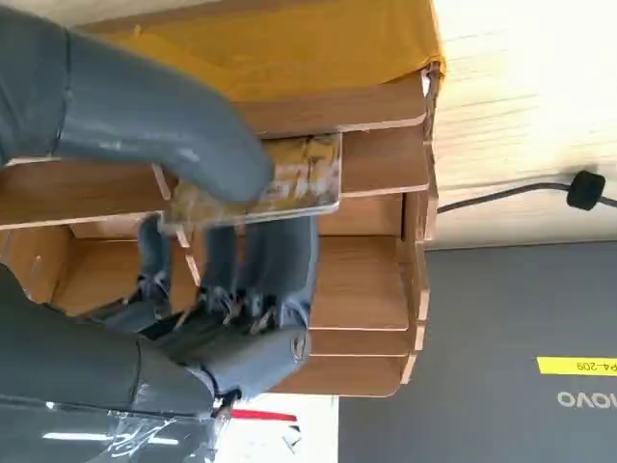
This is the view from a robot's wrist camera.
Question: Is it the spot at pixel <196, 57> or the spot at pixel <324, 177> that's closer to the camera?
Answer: Looks like the spot at pixel <324, 177>.

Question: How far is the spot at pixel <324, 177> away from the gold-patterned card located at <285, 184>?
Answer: I get 1.1 centimeters.

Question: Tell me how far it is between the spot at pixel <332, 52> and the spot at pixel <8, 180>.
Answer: Just about 16.0 centimeters.

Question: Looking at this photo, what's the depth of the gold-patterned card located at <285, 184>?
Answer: Looks like 12.1 centimeters.

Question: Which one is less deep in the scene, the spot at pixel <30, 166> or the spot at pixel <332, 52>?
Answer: The spot at pixel <332, 52>, I think.

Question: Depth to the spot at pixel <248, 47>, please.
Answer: Approximately 16.6 centimeters.

